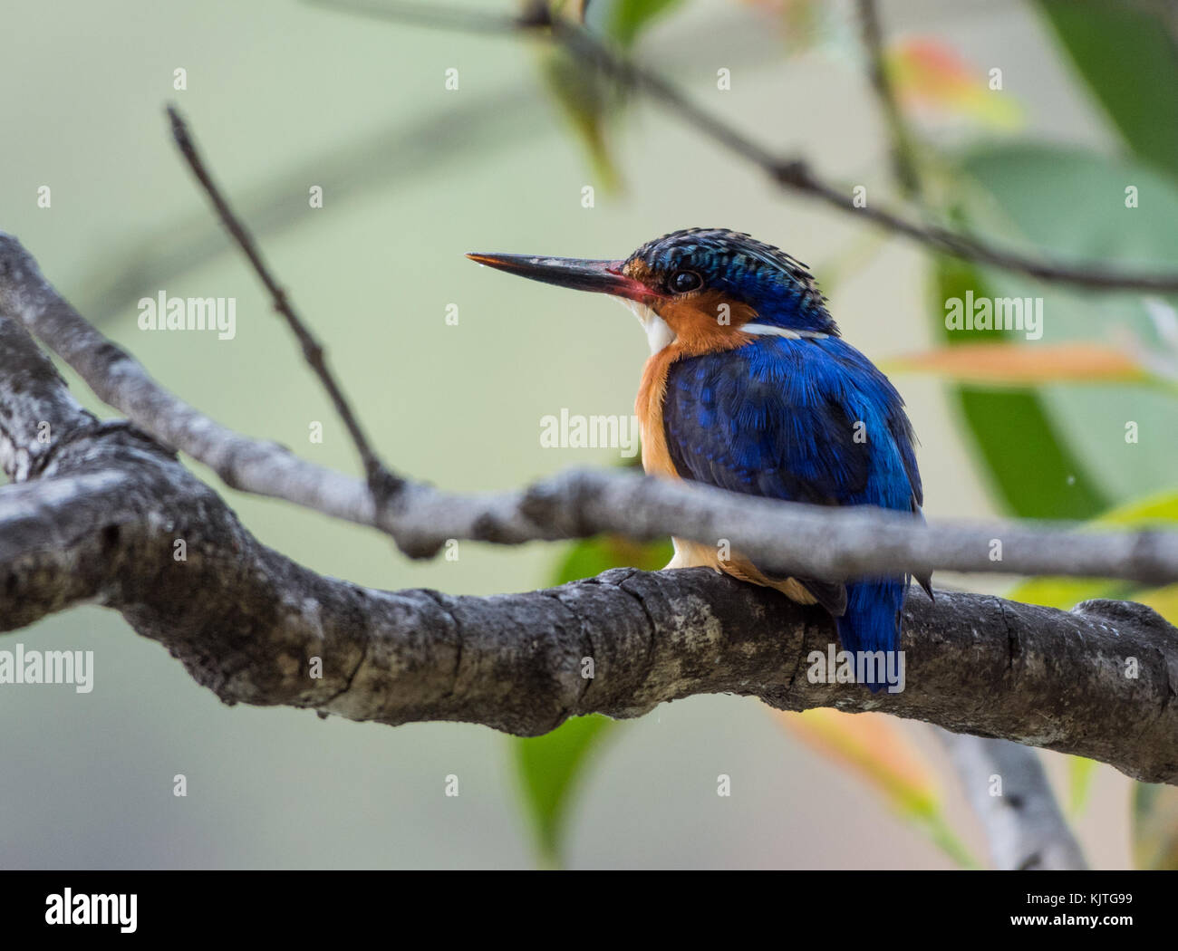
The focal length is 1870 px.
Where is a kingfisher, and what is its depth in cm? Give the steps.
Position in the image: (757, 401)
Edges: (643, 246), (898, 645)
Size in pixels = sqrt((898 - 643)^2 + (645 - 246)^2) = 474 px
Actual size ≈ 10.3 cm
Distance = focal length * actual size / size in pixels = 1870 * 10.3 / 474 = 40.6 cm
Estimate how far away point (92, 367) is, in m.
0.283
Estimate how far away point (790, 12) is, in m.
0.461
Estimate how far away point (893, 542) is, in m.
0.228
